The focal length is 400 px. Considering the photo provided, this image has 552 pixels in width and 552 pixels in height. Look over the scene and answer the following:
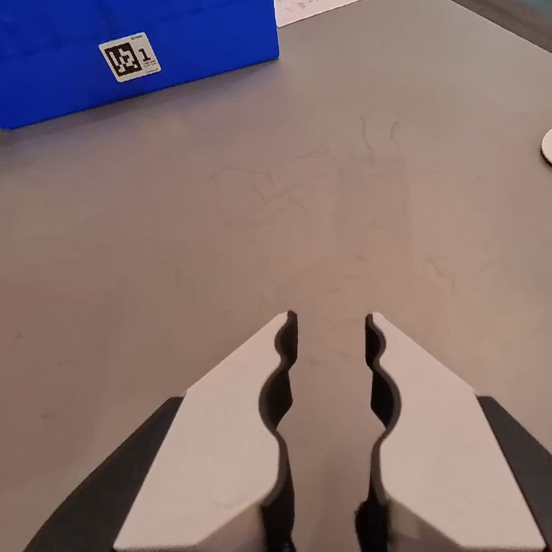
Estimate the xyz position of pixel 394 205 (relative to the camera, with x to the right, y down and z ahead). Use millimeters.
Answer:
(82, -45, 277)

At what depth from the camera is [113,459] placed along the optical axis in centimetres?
7.8

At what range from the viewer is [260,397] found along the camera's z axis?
9.0 centimetres

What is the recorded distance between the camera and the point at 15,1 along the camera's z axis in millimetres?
373

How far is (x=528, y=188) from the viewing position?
0.261 m

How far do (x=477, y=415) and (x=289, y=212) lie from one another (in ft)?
0.747

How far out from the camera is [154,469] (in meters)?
0.073

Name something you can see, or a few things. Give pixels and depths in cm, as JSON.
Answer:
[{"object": "black strip", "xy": [527, 16], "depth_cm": 40.8}, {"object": "grey table", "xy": [216, 212], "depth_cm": 30.8}, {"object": "blue bin", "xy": [87, 31], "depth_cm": 39.7}]

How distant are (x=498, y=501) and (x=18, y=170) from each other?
43.4 cm

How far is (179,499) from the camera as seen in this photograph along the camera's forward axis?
0.217ft

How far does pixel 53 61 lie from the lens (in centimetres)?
40.8

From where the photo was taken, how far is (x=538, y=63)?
354mm

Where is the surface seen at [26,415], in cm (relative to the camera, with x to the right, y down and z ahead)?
(-13.2, 7.8, 22.7)
